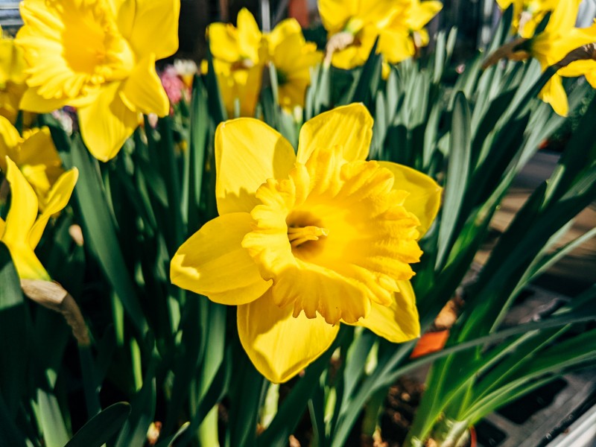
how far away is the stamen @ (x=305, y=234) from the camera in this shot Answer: 22.6 cm
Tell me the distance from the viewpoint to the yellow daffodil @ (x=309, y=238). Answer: 22.7 cm
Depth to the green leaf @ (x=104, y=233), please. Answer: 23.9 cm
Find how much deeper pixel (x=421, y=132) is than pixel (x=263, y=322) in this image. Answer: 12.1 cm
